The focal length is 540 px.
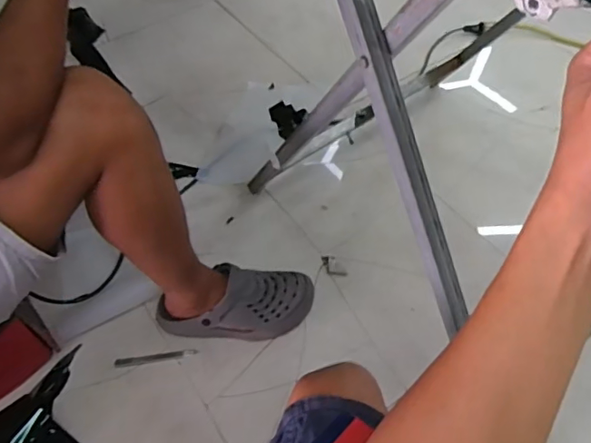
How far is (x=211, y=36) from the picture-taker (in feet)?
5.010

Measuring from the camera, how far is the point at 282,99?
131.5cm

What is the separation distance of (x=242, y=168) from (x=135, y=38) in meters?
0.618

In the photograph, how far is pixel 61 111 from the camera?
1.926ft

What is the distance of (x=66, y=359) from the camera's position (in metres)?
0.900

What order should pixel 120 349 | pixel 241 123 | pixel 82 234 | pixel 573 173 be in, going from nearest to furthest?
pixel 573 173 < pixel 120 349 < pixel 82 234 < pixel 241 123

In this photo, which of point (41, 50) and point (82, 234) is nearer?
point (41, 50)

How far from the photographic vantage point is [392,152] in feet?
1.923

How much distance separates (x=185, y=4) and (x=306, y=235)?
3.081ft

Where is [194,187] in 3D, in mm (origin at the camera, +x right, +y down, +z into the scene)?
(-218, -73, 1157)

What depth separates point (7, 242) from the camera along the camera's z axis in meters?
0.591

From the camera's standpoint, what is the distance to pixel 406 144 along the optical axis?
0.577 meters

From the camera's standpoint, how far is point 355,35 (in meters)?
0.534

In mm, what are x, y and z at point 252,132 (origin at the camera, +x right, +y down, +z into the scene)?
(-98, -205, 1227)

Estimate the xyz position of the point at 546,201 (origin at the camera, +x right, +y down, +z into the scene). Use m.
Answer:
(0.131, -0.011, 0.280)

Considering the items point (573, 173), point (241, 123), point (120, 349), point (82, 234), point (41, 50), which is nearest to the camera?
point (573, 173)

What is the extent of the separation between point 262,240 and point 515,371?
760 mm

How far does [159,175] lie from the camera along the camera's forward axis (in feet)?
2.241

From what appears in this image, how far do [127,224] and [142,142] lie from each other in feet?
0.362

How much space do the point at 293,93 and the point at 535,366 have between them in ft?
3.732

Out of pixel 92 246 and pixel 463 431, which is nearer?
pixel 463 431

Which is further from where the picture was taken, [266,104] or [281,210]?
[266,104]

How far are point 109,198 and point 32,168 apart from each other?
0.291 feet
